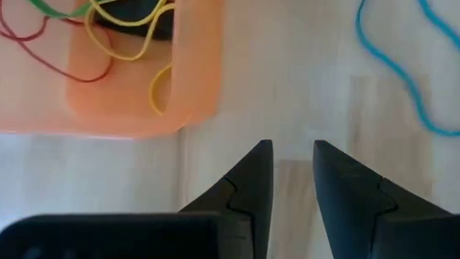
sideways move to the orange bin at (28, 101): Left 17.6 centimeters.
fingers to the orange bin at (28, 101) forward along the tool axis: 9.4 centimeters.
